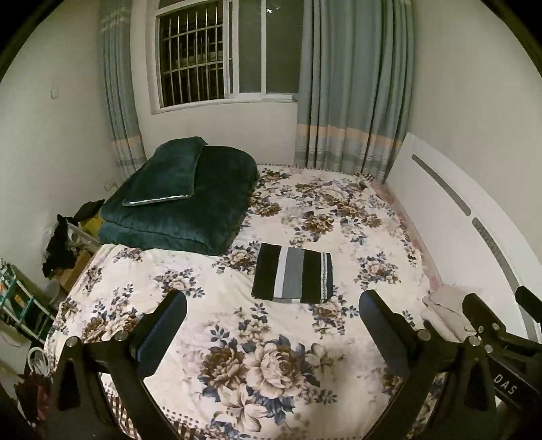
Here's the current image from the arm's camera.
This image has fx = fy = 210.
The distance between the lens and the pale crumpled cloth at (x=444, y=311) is 56.1cm.
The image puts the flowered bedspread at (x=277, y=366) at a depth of 55.7cm.
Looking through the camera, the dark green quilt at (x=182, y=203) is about 88.7cm away.
